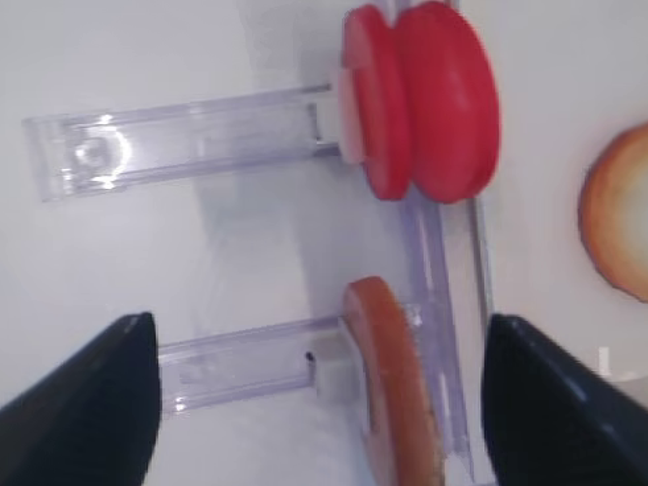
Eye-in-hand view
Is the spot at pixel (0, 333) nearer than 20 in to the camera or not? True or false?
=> true
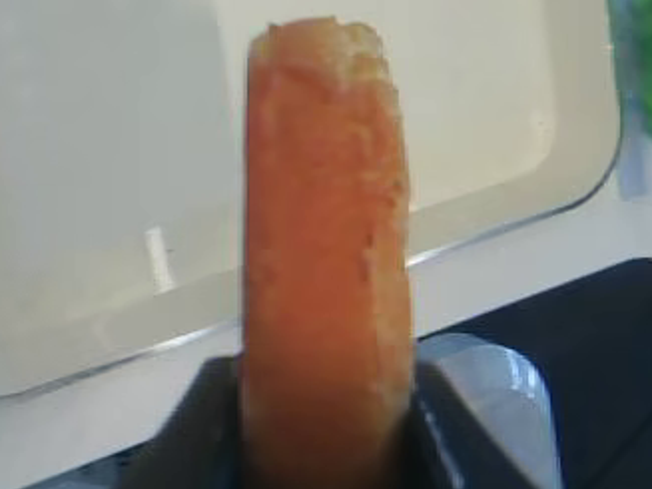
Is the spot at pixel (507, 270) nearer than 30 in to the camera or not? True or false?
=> true
